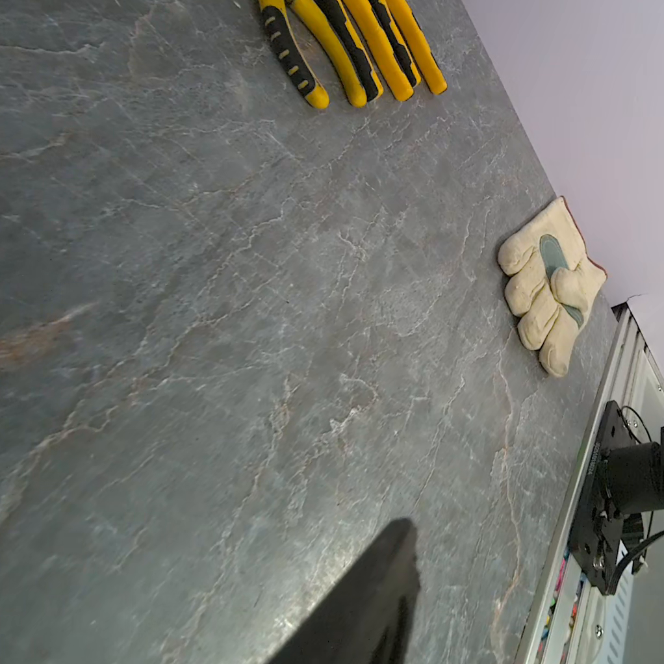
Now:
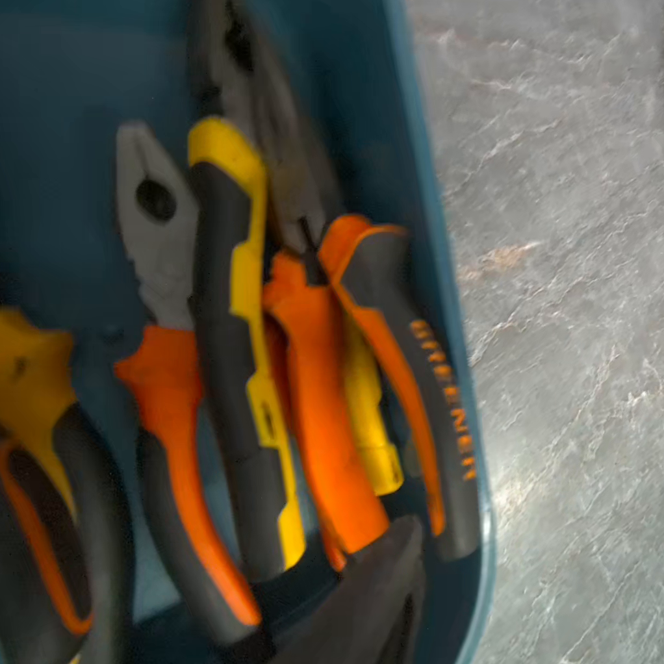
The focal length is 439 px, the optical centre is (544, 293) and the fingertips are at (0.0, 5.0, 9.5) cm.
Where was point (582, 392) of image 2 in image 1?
[253, 453]
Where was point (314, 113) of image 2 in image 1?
out of view
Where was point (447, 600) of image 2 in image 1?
out of view
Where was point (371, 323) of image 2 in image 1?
out of view
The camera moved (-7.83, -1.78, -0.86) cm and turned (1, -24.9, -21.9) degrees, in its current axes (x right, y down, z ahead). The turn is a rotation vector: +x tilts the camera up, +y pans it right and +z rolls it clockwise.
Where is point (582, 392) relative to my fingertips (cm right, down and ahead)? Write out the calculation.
Same point in image 1: (253, 453)
Lens distortion: small
With the camera's turn undone = (253, 453) rotated by (-1, 24.9, 21.9) degrees = (442, 365)
Disparity in x = 442 - 582 = -140 px
Pixels from centre = 442 - 544 = -102 px
Depth = (focal length * move right - pixels from centre * move ahead) / disparity = (439 * (-7.83) - (-102) * (-0.86)) / (-140) = (-3437.37 - 87.72) / (-140) = -3525.09 / (-140) = 25.2 cm
Right of the camera ~ 2.2 cm
Down from the camera ~ 5.3 cm
From the fingertips = (right, down, depth) - fingertips = (2.2, 5.3, 25.2) - (0.0, 5.0, 9.5) = (2.2, 0.3, 15.7) cm
If I closed now, would that point be between the fingertips? no
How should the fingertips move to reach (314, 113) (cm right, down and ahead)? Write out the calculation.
Same point in image 1: out of view, so can't triangulate
Depth ~ 16.1 cm
Right of the camera ~ -8.5 cm
Down from the camera ~ -6.2 cm
From the fingertips = (right, down, depth) - fingertips = (-8.5, -6.2, 16.1) - (0.0, 5.0, 9.5) = (-8.5, -11.2, 6.6) cm
If I closed now, would that point be between the fingertips? no
